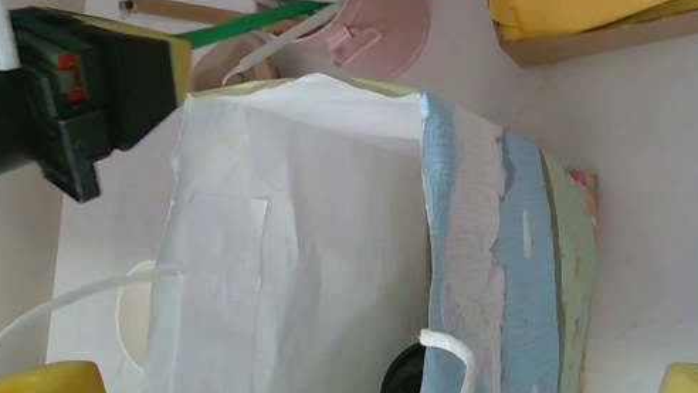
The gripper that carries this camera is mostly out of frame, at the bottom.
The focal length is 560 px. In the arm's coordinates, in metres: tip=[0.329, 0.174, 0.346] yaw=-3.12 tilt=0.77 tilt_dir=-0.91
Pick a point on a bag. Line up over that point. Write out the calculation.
Bag: pixel (305, 321)
Going straight down, the gripper lands at: (621, 294)
Error right in the image ≈ -0.139 m
Error up in the image ≈ -0.010 m
Image right, in the arm's axes = (cos(yaw), sin(yaw)) = (cos(-3.12), sin(-3.12)) = (-1.000, -0.022)
Image up, in the arm's axes = (-sin(yaw), cos(yaw)) = (0.022, -1.000)
Move = error right × image right + error up × image up = -0.139 × (-1.000, -0.022) + (-0.010) × (0.022, -1.000) = (0.139, 0.013) m
New position = tip + move = (0.329, 0.174) + (0.139, 0.013) = (0.468, 0.187) m
Length of the move = √(0.139² + 0.013²) = 0.140 m
Lined up already (within 0.02 m)? 0.140 ≥ 0.02, so no
